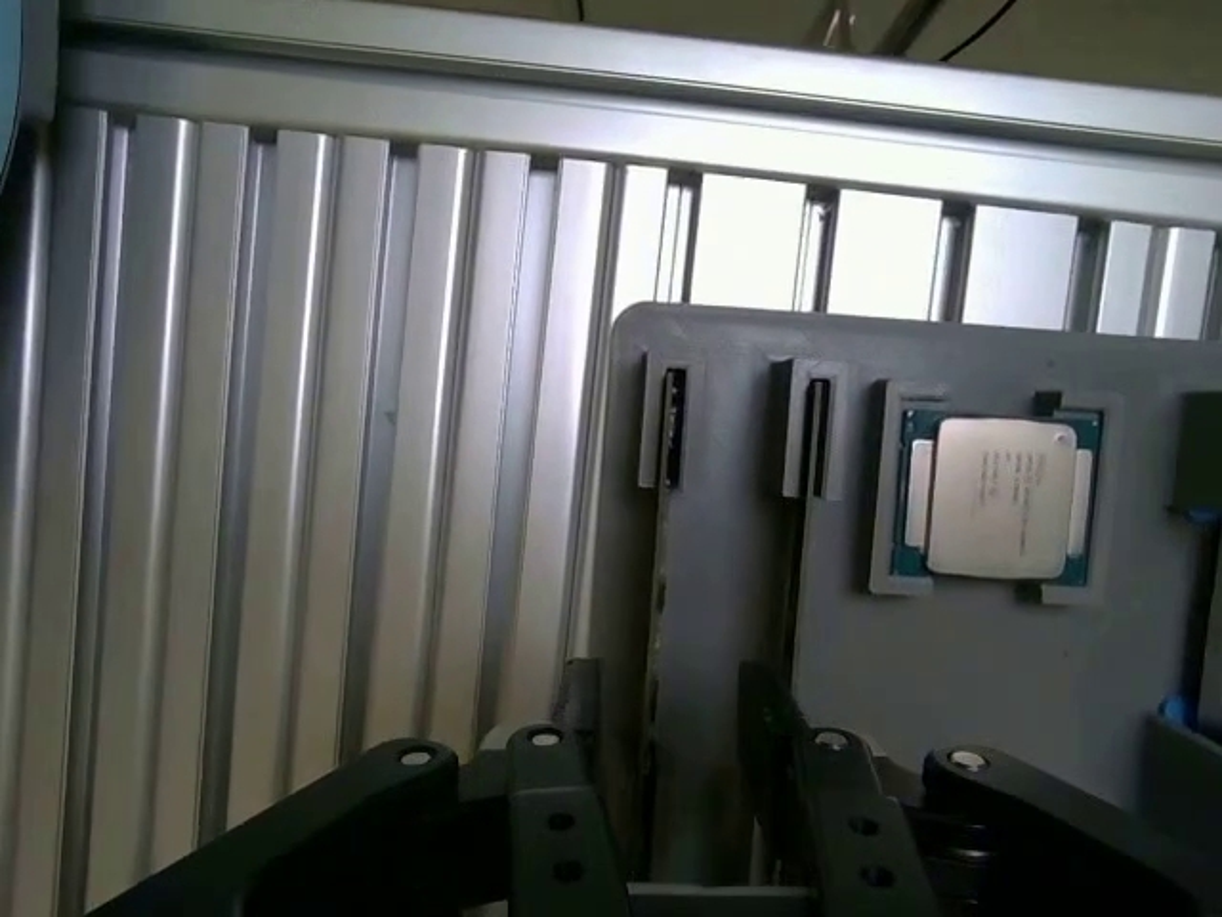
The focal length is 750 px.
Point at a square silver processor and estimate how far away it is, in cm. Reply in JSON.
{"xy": [1003, 472], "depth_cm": 19.7}
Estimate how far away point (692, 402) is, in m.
0.19
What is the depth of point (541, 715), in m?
0.22
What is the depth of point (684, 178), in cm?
21.5
